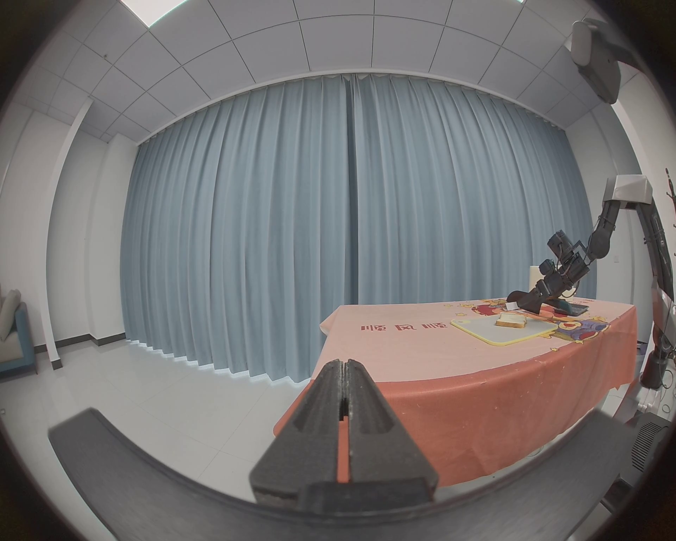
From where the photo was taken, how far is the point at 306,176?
1.30 meters

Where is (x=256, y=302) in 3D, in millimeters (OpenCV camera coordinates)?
(-611, 243, 1306)

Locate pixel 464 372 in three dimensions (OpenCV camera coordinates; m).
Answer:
(0.186, 0.150, 0.212)

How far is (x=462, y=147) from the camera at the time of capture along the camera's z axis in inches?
46.19

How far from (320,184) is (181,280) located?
1470 millimetres

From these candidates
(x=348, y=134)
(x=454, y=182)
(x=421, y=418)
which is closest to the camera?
(x=421, y=418)

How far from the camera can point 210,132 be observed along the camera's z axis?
4.493 feet

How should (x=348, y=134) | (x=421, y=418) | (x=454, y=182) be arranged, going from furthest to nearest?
(x=348, y=134), (x=454, y=182), (x=421, y=418)

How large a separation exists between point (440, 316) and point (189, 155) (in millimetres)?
2424

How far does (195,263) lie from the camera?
133.6cm

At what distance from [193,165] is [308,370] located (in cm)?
217.5

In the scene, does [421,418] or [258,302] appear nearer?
[421,418]

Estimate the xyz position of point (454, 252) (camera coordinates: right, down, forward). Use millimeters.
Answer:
(849, -127, 1187)

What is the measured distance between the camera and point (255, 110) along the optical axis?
1.38m

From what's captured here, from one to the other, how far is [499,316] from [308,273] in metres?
1.10

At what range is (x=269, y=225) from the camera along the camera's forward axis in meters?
1.29

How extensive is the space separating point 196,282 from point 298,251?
951 millimetres

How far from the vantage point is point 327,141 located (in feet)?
4.21

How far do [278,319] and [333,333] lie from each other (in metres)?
0.98

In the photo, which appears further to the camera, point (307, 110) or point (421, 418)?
point (307, 110)

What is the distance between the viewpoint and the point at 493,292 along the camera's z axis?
115.8cm

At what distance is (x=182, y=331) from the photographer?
1313 mm

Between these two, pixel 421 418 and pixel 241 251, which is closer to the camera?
pixel 421 418
